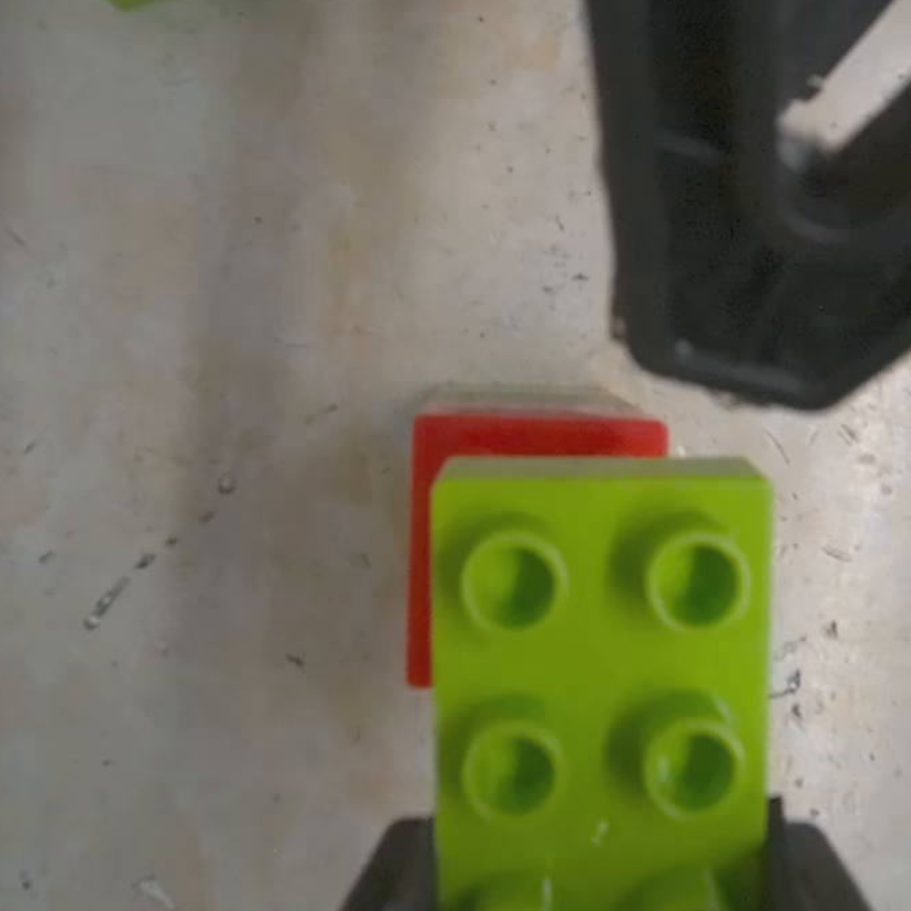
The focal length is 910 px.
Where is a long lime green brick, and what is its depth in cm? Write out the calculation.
Location: (603, 563)
Opposite edges: (439, 778), (766, 778)
Span in pixels = 766 - 439 = 327 px
Actual span ≈ 2.8 cm
Distance = focal length · actual span / span in pixels = 910 · 2.8 / 327 = 7.8 cm
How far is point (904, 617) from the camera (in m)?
0.174
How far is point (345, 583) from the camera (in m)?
0.160
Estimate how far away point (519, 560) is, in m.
0.078
